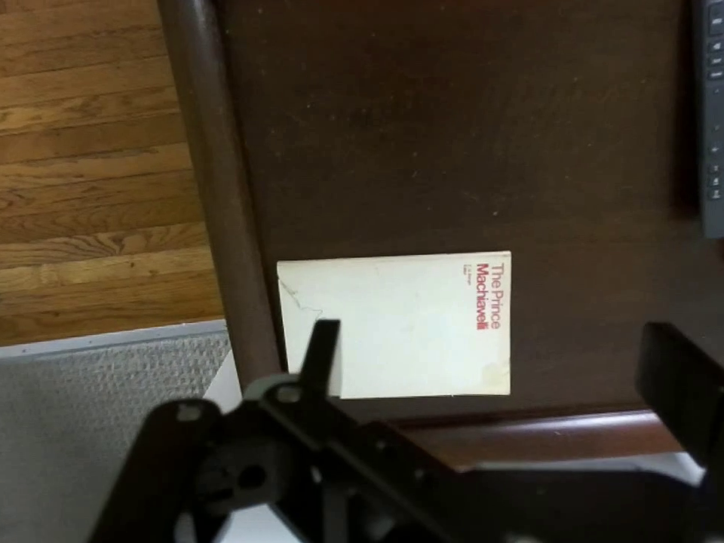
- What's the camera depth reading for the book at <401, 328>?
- approximately 47 cm
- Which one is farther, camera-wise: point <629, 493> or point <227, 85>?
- point <227, 85>
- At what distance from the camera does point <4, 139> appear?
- approximately 111 cm
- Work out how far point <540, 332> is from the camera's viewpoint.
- approximately 46 cm
